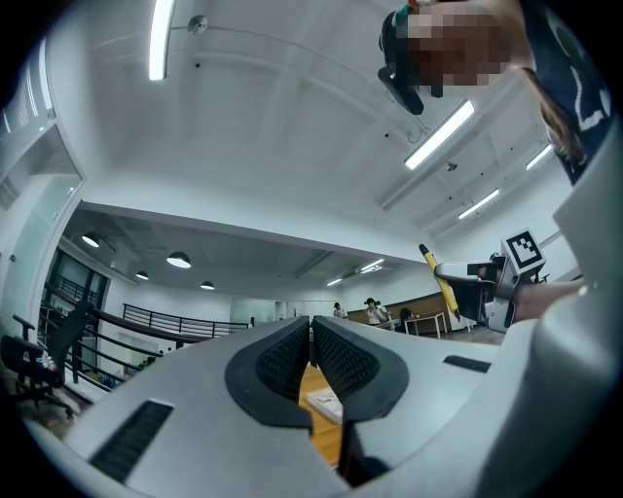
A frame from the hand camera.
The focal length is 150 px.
Prompt: How far off is the spot at pixel (433,318) from whoever took this picture (m)?
Response: 4.2 m

Prompt: Which of these is closer to the viewer: the spot at pixel (290,299) or the spot at pixel (321,248)?
Response: The spot at pixel (321,248)

Prompt: depth from camera for the spot at pixel (269,219)
Use m.
Response: 1.8 m

Prompt: Depth of the spot at pixel (348,253) from the viewer (m)?
Response: 2.4 m

Prompt: In this picture, how far from the camera is the spot at pixel (272,231) (m)?
Response: 1.8 m

